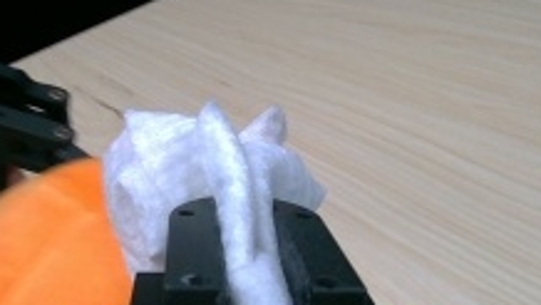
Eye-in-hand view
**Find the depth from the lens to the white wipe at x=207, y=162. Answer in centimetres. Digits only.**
11.4

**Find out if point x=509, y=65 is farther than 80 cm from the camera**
no

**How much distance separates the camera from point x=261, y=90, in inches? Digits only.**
16.6

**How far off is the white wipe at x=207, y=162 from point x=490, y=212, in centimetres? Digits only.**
21.7

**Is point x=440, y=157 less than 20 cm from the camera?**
no

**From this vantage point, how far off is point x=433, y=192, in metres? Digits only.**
0.306

